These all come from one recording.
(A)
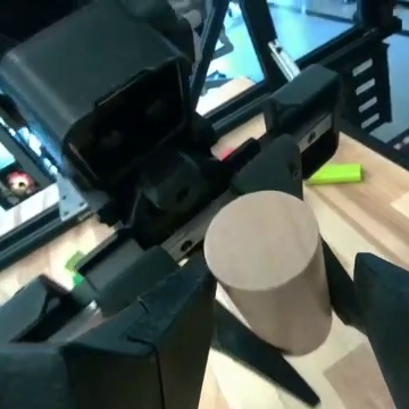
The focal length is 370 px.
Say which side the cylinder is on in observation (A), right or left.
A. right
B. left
A.

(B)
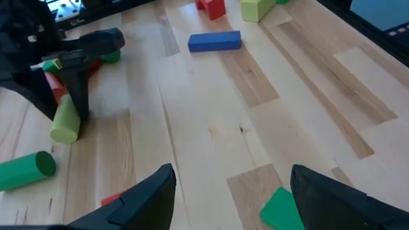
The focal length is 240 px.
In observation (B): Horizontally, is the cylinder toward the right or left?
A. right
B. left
B.

